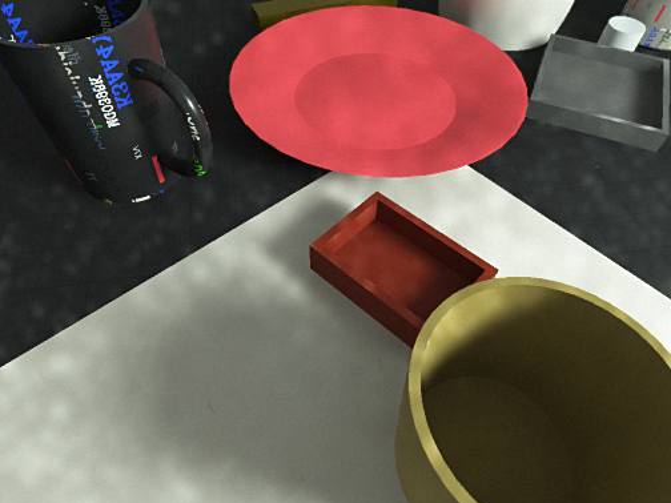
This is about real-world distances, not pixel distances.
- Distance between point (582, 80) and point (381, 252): 254 millimetres
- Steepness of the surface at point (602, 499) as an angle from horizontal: 85°
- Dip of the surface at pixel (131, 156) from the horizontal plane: 87°
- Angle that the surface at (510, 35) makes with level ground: 80°
